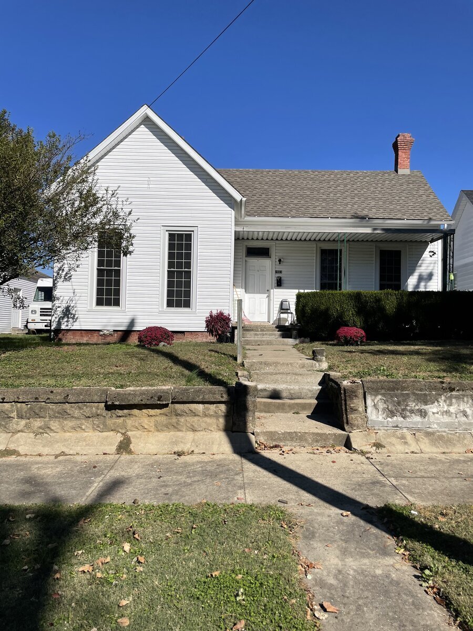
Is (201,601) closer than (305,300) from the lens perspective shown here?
Yes

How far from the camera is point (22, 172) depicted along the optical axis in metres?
7.90

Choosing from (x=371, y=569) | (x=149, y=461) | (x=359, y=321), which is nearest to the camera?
(x=371, y=569)

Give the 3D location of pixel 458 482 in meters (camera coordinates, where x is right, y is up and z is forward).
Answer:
(2.24, -1.69, 4.26)

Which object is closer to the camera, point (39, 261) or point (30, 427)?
point (30, 427)

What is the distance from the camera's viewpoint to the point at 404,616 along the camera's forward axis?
2.38 meters

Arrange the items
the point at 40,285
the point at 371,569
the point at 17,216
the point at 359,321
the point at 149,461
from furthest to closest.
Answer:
the point at 40,285
the point at 359,321
the point at 17,216
the point at 149,461
the point at 371,569

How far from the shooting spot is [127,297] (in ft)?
41.8

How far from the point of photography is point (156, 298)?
41.9 feet

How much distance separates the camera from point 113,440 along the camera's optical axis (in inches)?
213

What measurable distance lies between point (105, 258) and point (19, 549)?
10.8 m

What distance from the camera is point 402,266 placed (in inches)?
590

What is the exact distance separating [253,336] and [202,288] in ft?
7.08

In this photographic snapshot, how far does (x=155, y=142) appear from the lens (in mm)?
12727

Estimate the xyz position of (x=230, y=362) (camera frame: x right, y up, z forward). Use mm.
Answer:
(-121, -932, 8430)

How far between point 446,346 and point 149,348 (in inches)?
281

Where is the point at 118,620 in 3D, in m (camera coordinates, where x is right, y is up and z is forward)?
(-0.64, -1.66, 2.29)

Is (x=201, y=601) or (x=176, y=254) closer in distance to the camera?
(x=201, y=601)

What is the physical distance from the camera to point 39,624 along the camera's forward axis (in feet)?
7.39

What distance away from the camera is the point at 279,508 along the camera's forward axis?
3.65m

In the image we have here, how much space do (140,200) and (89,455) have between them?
9240 millimetres

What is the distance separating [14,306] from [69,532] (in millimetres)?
9336

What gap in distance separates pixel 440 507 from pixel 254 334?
8.70m
